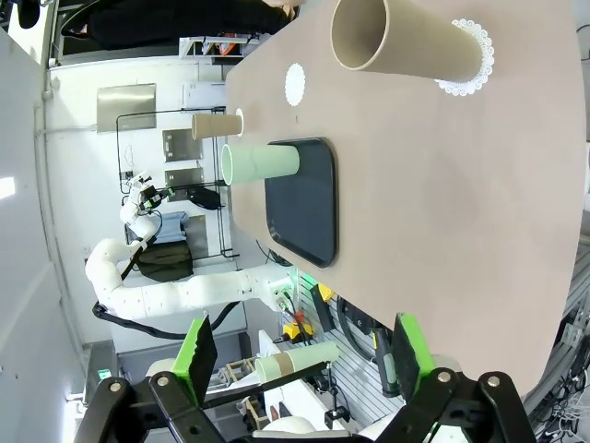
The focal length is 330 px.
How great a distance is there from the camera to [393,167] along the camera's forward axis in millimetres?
474

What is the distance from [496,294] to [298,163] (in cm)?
50.6

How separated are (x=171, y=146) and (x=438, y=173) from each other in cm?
424.3

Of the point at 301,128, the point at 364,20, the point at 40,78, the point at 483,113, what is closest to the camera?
the point at 364,20

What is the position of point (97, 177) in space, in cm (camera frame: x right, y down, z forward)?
(-264.8, -69.7, 382.0)

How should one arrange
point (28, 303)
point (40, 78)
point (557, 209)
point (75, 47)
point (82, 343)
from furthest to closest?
point (82, 343)
point (75, 47)
point (40, 78)
point (28, 303)
point (557, 209)

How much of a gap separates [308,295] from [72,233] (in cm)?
416.1

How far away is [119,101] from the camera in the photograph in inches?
144.21

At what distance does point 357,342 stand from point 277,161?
0.534 metres

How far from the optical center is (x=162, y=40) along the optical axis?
2.212 meters

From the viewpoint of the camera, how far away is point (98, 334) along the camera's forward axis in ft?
14.167

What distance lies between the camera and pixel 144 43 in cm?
216.9

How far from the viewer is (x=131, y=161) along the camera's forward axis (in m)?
3.943

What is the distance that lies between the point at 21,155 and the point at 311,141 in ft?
12.406

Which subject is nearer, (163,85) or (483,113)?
(483,113)

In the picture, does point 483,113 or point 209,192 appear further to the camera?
point 209,192

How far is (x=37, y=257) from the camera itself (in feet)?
10.357

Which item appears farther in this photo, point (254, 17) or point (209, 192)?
point (209, 192)

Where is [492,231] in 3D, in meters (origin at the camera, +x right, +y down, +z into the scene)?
(0.223, 0.001, 0.337)

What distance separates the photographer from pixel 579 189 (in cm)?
23.4

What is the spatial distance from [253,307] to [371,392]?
3680 mm

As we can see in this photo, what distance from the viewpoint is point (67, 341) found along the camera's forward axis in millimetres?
3848

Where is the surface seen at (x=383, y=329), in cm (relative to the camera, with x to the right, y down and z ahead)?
(19.1, 22.3, 71.1)
